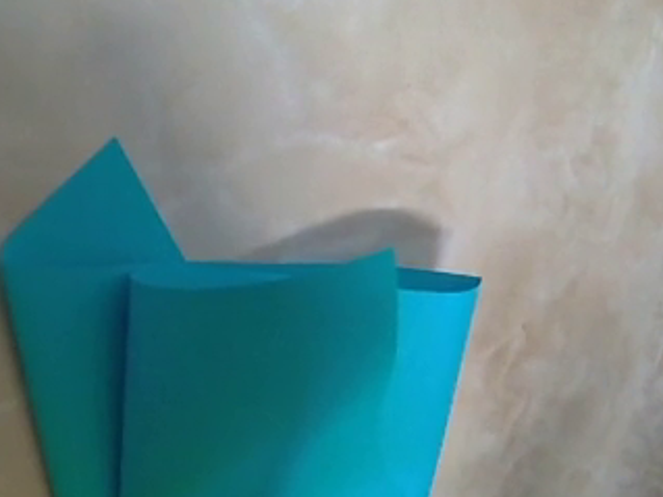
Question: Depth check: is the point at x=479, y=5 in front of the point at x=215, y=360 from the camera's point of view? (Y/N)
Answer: N

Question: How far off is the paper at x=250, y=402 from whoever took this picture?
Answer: Roughly 8.5 cm from the viewpoint.

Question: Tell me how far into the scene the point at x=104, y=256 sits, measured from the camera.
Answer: The camera is 7.5 cm from the point at x=104, y=256.

